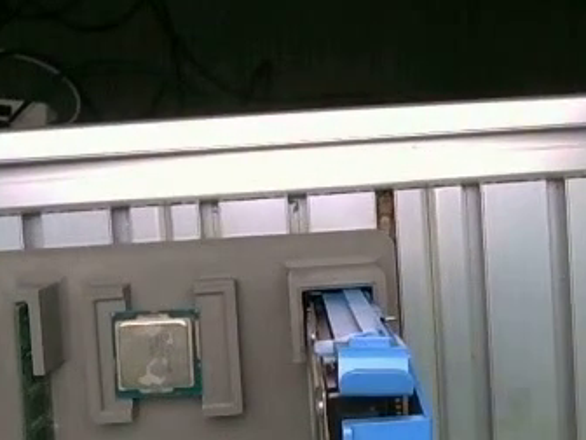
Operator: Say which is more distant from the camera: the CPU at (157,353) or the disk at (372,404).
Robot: The CPU.
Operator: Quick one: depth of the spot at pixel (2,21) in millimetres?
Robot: Approx. 1158 millimetres.
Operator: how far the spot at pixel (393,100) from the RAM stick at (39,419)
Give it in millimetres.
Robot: Approx. 927 millimetres.
